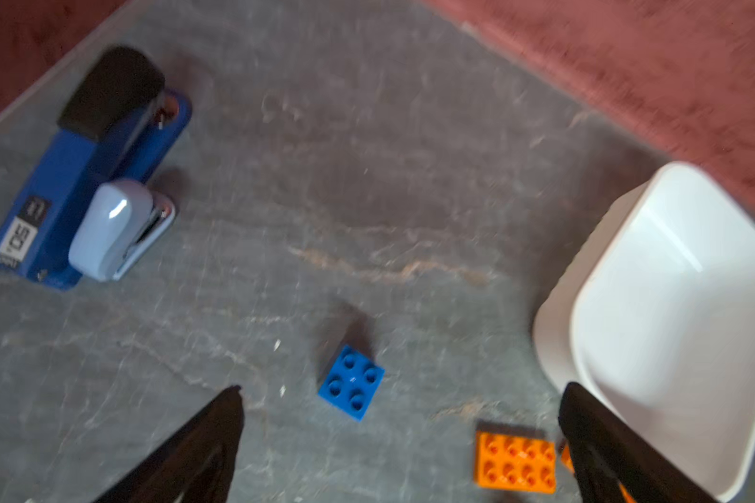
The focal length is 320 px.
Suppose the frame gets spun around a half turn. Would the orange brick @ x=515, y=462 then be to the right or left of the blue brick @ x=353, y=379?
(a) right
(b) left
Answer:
b
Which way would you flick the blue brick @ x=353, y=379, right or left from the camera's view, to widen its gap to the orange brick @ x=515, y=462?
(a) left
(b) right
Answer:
a
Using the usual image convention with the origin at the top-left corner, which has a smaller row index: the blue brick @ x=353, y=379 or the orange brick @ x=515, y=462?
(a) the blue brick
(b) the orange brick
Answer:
a
